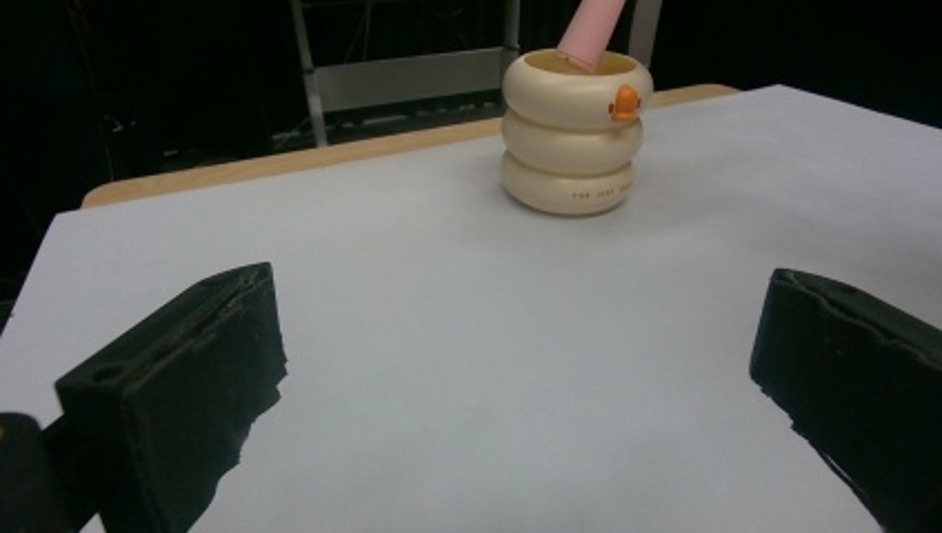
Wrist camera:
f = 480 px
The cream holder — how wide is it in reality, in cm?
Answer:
9.6 centimeters
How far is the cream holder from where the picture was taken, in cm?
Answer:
32.0 centimeters
